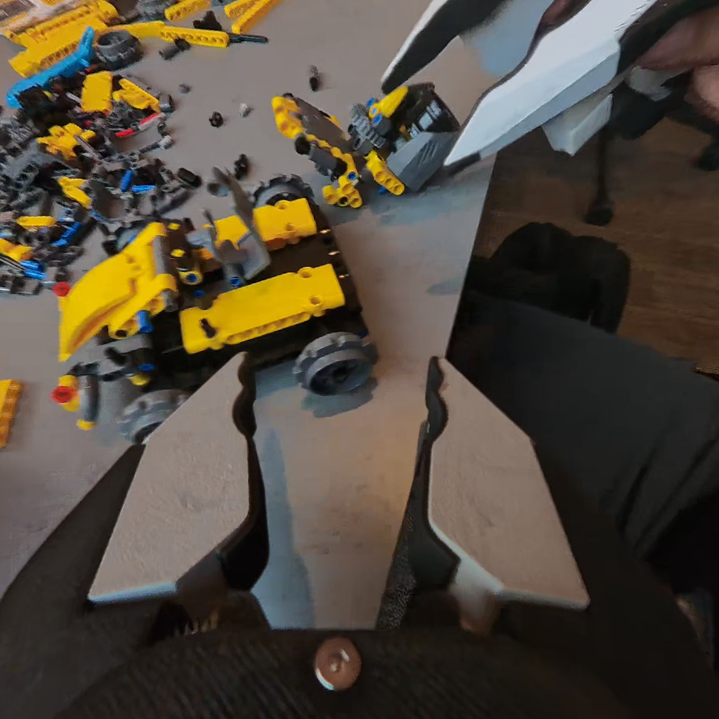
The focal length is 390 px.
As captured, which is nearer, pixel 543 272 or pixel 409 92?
pixel 409 92

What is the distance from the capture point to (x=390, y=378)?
19.6cm

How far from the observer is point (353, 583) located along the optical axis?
15.0 centimetres

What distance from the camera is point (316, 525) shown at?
0.16 metres

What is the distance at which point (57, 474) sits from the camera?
0.589 ft

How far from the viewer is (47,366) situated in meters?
0.21

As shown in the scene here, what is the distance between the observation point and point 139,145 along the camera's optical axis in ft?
1.01

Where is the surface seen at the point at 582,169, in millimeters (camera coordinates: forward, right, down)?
(1258, 668, -556)

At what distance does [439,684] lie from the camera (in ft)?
0.15

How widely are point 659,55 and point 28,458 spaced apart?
0.34 m

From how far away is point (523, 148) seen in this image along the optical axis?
131.2cm

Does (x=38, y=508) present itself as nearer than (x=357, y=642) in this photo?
No

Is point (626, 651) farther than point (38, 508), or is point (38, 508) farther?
point (38, 508)

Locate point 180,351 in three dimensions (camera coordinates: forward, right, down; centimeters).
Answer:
(17.1, -8.1, -0.2)

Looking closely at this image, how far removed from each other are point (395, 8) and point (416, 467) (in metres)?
0.41

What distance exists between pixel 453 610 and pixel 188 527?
0.05 metres

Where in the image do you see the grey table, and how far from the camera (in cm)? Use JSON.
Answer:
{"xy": [355, 7], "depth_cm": 38.5}
